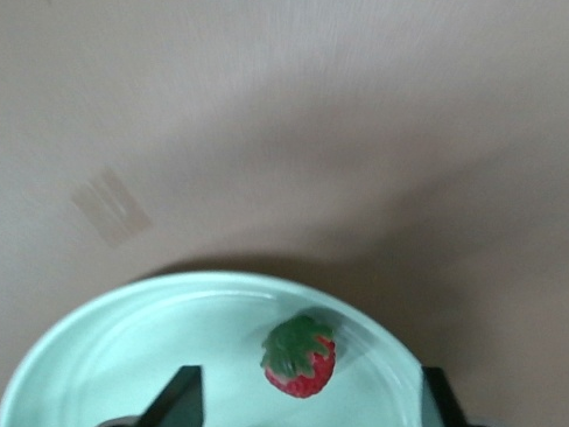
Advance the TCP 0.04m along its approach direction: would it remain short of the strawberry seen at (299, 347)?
no

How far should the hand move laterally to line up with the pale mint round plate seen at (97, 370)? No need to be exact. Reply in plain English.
To line the gripper up with the pale mint round plate, it needs to move 0.10m to the left.

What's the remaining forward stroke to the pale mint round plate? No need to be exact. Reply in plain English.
The forward distance from the fingertips along the approach axis to the pale mint round plate is 0.03m.

